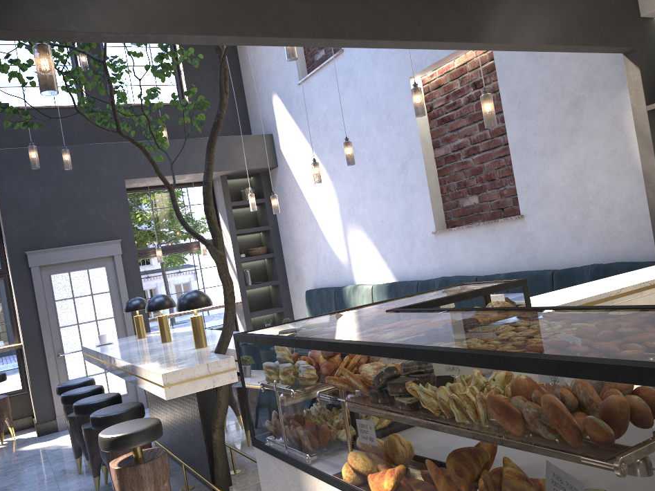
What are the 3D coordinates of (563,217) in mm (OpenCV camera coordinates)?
(1870, -221, 4868)

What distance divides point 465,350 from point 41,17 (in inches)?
75.2

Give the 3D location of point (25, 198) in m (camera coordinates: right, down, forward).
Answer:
(-3.70, -0.58, 7.52)

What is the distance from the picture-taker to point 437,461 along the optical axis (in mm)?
1370

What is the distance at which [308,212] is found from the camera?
8.57 metres

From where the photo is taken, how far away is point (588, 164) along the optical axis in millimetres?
4609

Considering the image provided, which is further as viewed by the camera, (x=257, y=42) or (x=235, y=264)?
(x=235, y=264)

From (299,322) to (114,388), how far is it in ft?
20.1

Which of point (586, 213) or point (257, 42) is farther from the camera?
point (586, 213)

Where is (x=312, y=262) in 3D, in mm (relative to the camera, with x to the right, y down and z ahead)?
(-216, 241, 8689)

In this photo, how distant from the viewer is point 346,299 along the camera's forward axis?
7630mm

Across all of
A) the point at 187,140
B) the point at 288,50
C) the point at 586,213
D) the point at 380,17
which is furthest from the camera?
the point at 187,140

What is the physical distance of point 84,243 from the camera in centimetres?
779

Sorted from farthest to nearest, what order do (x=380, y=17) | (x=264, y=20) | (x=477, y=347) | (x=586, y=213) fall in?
(x=586, y=213), (x=380, y=17), (x=264, y=20), (x=477, y=347)

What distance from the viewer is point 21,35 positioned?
2.20 metres

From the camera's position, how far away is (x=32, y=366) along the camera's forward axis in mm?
7371

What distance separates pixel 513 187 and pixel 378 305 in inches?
128

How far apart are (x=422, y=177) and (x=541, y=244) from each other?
1.61 metres

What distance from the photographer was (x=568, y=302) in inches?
109

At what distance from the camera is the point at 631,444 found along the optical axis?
0.93 m

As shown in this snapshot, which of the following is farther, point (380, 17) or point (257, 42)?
point (380, 17)

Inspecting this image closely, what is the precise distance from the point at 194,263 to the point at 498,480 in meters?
8.35

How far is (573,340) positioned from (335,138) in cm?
669
